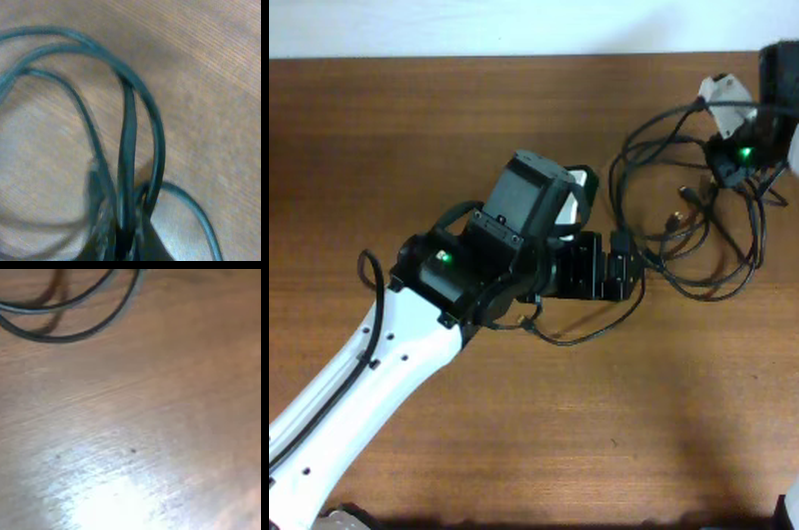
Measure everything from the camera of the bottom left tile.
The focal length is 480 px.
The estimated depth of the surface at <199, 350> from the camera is 473 mm.
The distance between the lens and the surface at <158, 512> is 438 mm.
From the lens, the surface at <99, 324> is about 392 mm away.
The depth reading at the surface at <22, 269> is 344 mm.
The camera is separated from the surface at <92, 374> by 387 mm.
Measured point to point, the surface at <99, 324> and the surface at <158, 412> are 99 mm apart.
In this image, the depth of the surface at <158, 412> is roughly 437 mm.
